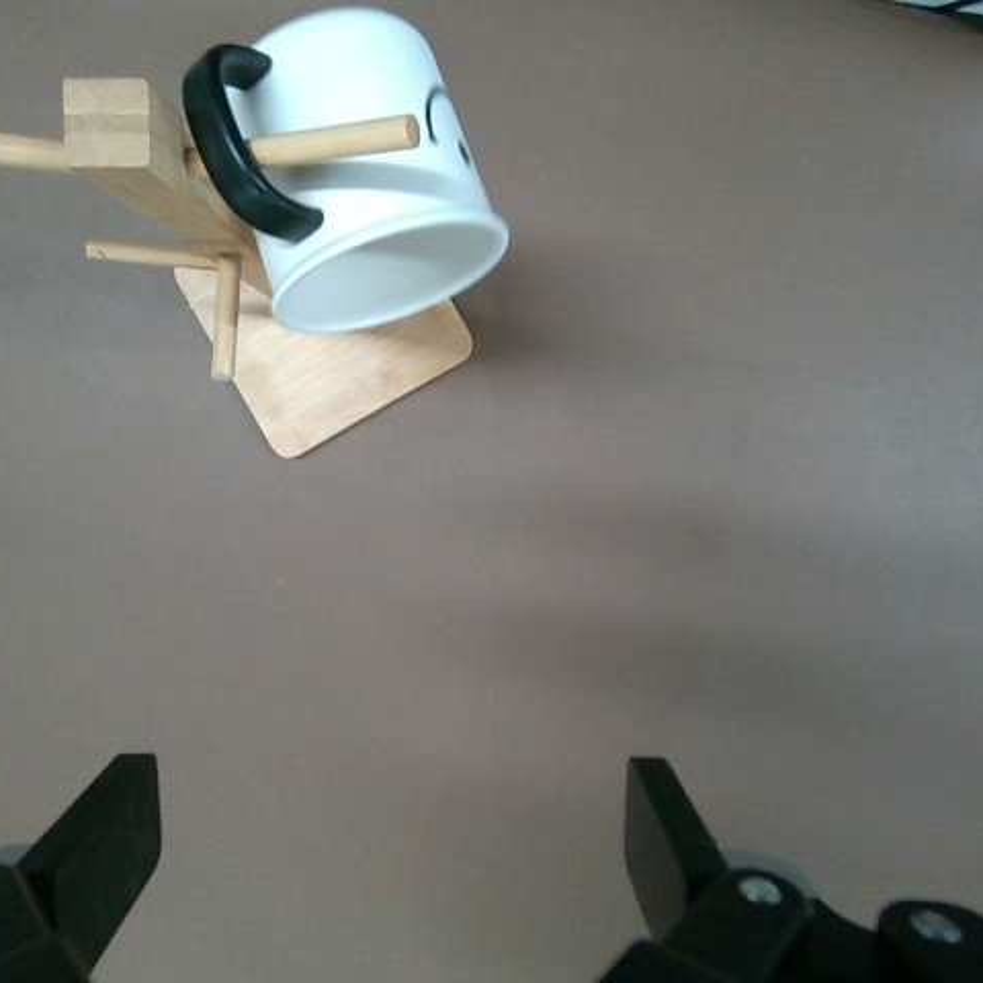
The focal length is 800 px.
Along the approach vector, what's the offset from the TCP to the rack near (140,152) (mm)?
75 mm forward.
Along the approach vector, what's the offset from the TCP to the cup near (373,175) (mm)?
106 mm forward.
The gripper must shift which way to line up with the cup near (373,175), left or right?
For the cup near (373,175), it's left.
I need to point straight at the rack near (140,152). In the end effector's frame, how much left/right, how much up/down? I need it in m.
Move the gripper 0.076 m to the left and 0.156 m up.
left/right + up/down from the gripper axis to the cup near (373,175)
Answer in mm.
Aligning the claw with the cup near (373,175) in the tool frame takes 12 mm to the left and 159 mm up.
